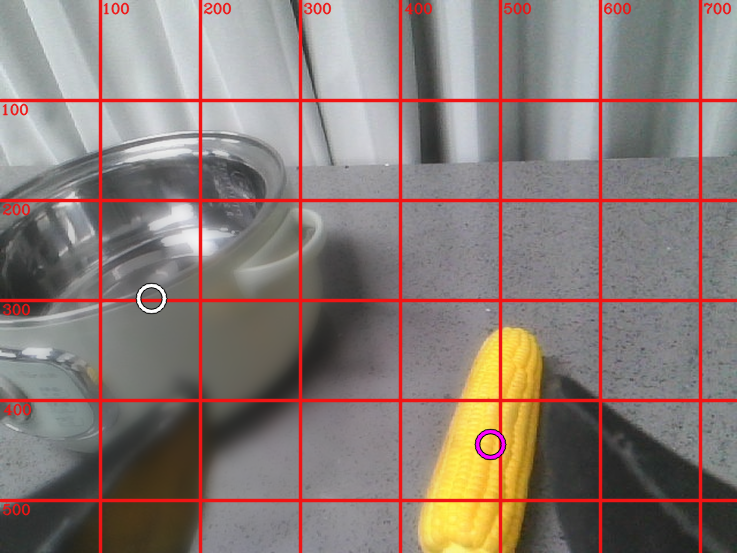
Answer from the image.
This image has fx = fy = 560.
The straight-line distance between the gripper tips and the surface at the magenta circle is 199 mm.
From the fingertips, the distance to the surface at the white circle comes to 227 mm.
